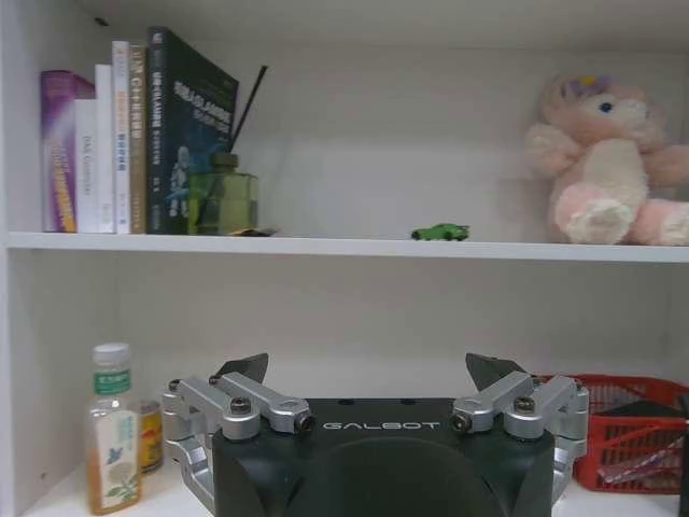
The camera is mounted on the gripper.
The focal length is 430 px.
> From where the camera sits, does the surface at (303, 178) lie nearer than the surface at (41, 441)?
No.
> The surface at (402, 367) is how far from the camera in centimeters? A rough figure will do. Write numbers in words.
Seventy-five centimetres.
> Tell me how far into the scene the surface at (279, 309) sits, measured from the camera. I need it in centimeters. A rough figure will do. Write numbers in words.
Seventy-four centimetres.
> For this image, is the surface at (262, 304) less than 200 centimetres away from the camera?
Yes.
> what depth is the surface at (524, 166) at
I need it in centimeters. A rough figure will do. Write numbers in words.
Seventy-three centimetres.
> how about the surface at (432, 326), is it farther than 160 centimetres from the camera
No.
